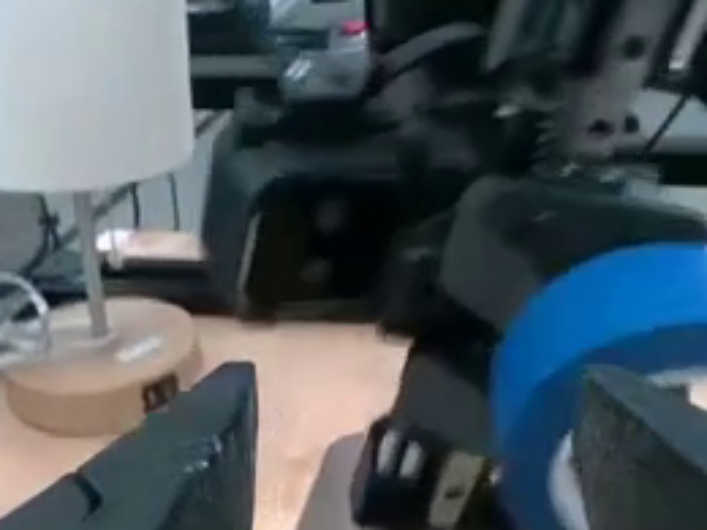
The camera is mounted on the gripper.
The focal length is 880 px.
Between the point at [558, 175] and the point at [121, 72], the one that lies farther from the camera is the point at [121, 72].
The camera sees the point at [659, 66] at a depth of 20.2 cm.
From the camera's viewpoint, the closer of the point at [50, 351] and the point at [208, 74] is the point at [50, 351].
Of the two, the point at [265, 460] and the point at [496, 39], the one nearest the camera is the point at [496, 39].
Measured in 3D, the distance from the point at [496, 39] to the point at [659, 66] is 3.9 cm.
